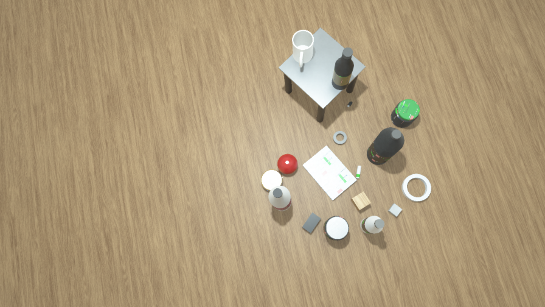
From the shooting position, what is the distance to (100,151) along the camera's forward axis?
1.639m

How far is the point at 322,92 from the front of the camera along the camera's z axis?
4.543 feet

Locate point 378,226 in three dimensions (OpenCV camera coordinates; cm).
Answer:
(34.2, 23.5, 127.5)

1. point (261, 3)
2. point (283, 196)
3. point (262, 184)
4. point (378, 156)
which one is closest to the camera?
point (283, 196)

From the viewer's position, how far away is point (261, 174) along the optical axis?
1572mm

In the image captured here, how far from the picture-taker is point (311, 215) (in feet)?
4.918

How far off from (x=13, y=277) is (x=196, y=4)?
135.4cm

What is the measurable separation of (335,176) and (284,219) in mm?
260

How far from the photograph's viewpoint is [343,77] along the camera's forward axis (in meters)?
1.274

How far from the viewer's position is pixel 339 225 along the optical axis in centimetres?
139.4

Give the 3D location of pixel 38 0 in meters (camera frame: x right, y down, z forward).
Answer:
(-1.077, -0.705, 1.813)

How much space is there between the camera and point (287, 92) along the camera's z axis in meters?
1.628

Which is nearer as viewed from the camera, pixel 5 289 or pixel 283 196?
pixel 283 196

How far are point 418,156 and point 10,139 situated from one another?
1697 mm

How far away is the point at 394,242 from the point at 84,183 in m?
1.254

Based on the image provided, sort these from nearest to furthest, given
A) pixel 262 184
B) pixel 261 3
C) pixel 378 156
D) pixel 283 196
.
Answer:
pixel 283 196
pixel 378 156
pixel 262 184
pixel 261 3

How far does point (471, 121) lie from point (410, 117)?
11.35 inches

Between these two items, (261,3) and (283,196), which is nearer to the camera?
(283,196)

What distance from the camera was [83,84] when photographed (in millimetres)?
1709

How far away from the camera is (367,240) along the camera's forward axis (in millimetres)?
1491

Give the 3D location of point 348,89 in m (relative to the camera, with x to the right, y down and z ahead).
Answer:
(0.304, -0.258, 1.582)

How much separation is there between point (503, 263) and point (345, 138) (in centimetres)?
73.2

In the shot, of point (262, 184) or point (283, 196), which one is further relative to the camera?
point (262, 184)
